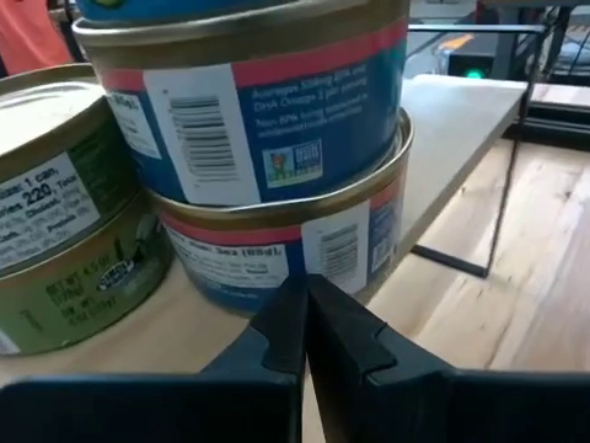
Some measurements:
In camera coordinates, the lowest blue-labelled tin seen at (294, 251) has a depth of 10.6 centimetres.
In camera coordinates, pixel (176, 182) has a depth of 9.8 centimetres.
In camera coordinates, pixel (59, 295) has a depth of 10.8 centimetres.
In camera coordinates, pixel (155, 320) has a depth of 12.4 centimetres.
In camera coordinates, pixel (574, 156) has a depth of 44.2 centimetres.
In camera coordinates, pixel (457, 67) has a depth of 199.5 centimetres.
